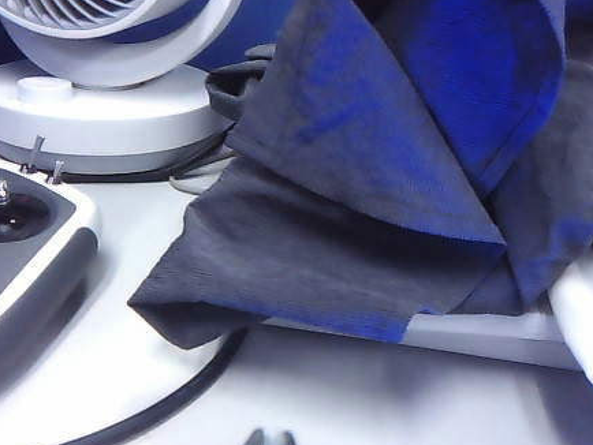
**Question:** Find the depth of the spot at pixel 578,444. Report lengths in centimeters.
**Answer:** 31.1

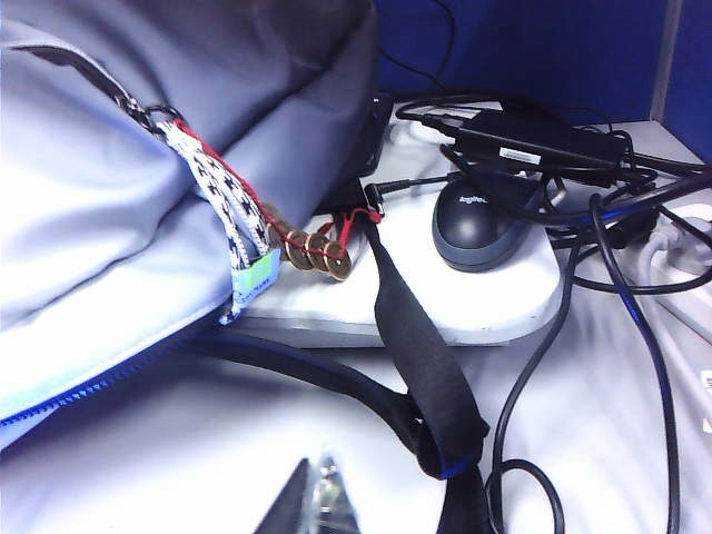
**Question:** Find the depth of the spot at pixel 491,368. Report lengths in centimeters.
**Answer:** 31.1

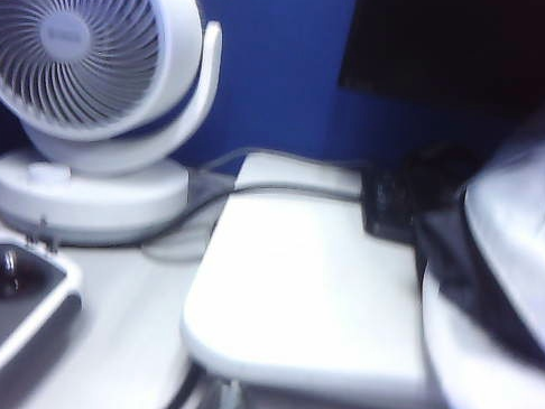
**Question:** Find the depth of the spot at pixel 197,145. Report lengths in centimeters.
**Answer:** 76.0

